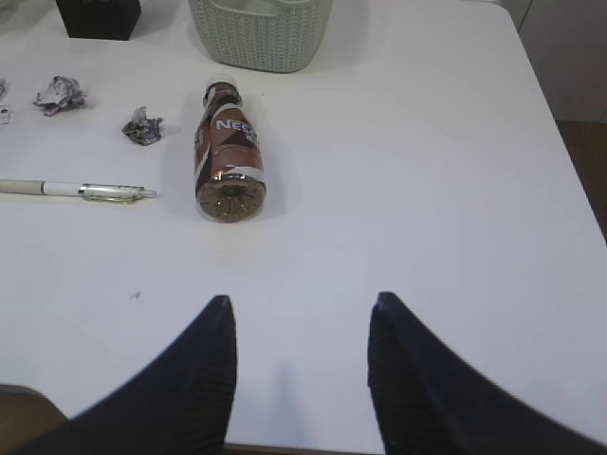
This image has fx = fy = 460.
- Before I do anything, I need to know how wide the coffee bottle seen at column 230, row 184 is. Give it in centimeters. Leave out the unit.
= 5.2
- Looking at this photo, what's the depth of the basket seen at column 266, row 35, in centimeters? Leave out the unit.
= 49.2
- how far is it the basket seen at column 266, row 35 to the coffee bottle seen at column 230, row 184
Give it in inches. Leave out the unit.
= 8.1
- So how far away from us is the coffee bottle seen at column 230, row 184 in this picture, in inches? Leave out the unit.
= 14.4
